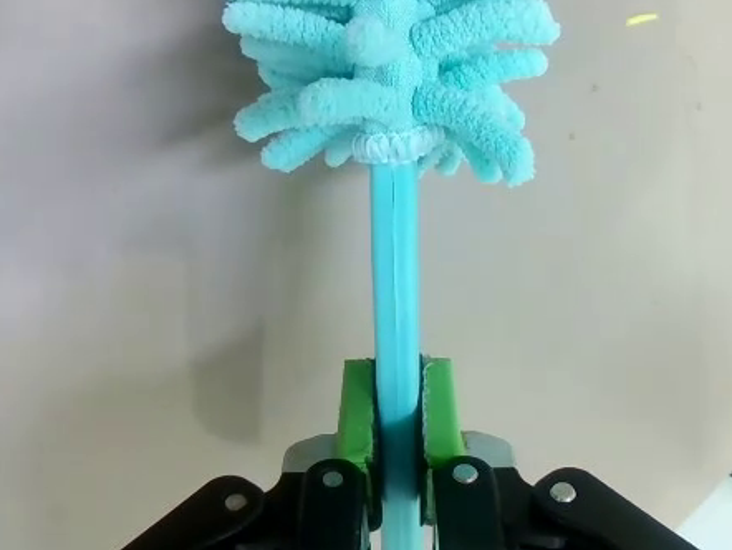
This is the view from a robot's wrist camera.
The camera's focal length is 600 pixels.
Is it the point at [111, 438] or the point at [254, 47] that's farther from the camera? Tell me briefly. Probably the point at [111, 438].
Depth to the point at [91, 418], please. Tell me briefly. About 182 mm.
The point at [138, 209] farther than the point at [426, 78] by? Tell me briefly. 57 mm farther.
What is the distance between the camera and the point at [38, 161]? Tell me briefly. 161 mm or so.
